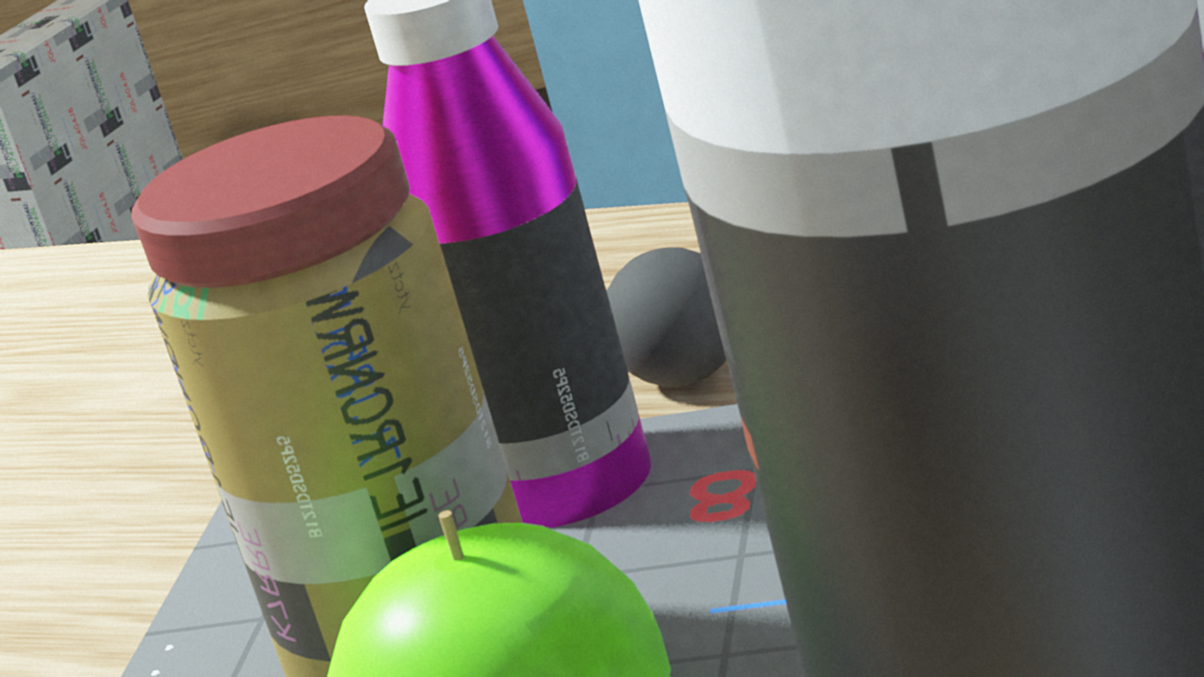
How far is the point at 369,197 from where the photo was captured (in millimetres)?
451

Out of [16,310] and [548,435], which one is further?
[16,310]

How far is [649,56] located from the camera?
7.763 feet

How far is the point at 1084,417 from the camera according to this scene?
34.5 centimetres

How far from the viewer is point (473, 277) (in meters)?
0.541

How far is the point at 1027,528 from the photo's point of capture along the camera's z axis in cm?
35.3

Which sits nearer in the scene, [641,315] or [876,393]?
[876,393]

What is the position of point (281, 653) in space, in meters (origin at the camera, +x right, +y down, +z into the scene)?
(-0.072, 0.071, 0.497)

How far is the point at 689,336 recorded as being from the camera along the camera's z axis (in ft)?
1.991

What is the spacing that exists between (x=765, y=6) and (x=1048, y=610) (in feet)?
0.365

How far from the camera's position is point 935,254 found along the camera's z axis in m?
0.333

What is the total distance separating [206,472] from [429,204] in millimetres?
160

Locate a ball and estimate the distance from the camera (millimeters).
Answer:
[666,318], 606 millimeters

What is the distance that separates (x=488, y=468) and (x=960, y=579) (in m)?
0.152

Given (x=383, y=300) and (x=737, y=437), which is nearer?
(x=383, y=300)

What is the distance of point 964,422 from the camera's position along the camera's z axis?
1.133 ft

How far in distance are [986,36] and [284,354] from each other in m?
0.184

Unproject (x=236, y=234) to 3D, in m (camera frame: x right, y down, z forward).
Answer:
(-0.073, -0.021, 0.441)
